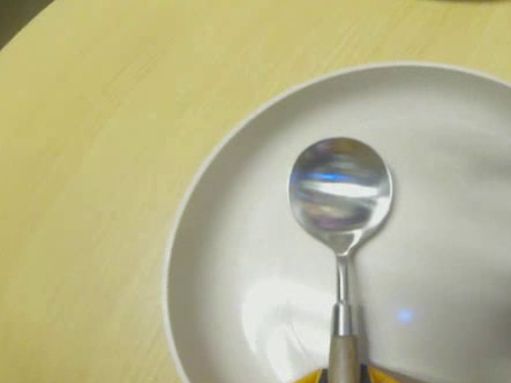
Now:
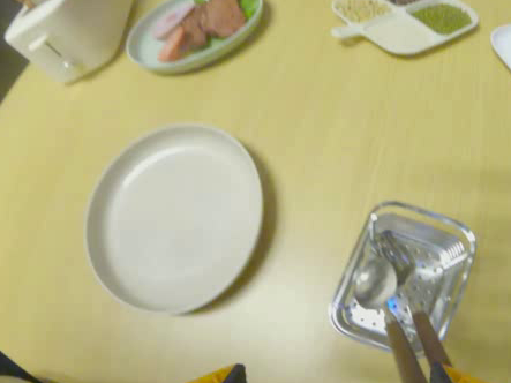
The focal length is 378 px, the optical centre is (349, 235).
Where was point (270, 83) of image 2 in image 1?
out of view
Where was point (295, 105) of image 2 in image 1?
out of view
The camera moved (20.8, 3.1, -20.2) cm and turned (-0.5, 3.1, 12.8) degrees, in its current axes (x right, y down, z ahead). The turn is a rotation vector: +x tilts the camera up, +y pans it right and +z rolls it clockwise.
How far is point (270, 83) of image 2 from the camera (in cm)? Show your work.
In image 1: out of view, so can't triangulate
Estimated depth ≈ 40.9 cm
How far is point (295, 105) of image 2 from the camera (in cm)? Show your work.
In image 1: out of view, so can't triangulate
Estimated depth ≈ 39.8 cm
